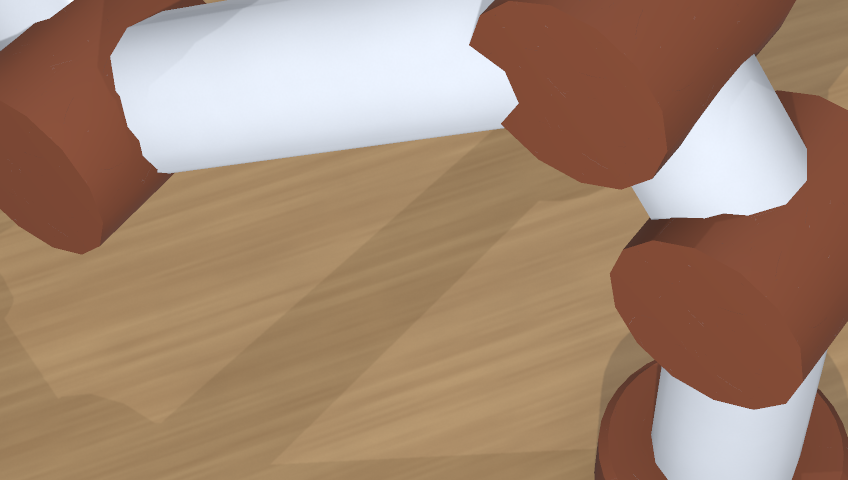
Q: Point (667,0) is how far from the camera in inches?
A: 29.5 inches
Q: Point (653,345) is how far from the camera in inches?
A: 33.1 inches
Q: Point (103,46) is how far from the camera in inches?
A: 33.3 inches
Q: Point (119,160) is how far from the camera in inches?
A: 33.1 inches
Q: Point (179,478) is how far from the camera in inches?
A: 38.3 inches
